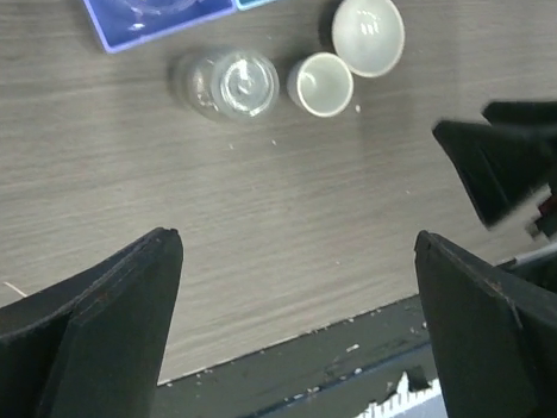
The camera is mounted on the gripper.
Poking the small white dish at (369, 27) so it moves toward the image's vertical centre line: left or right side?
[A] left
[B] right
[B]
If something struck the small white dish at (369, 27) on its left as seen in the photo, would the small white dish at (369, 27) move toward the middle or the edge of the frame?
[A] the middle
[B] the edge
[B]
